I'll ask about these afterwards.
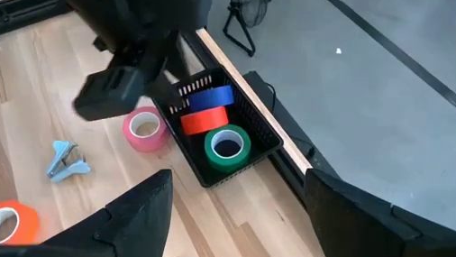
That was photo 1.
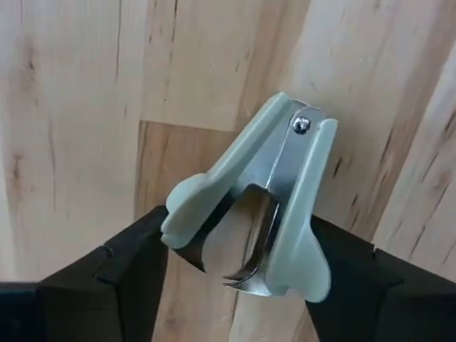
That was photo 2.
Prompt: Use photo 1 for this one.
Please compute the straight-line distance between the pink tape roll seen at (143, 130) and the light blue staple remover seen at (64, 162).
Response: Approximately 4.5 inches.

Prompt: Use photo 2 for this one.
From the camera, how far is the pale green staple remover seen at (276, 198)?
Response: Approximately 3.5 inches.

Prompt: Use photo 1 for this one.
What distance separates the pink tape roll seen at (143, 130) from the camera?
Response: Approximately 16.7 inches.

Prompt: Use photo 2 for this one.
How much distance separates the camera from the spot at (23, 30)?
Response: Approximately 3.0 inches.

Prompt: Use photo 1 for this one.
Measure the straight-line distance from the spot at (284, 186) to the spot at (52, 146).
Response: Approximately 13.1 inches.

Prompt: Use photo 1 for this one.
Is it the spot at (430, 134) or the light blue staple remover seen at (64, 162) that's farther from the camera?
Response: The spot at (430, 134).

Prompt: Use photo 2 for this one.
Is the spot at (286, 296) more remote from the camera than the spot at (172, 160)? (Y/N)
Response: Y.

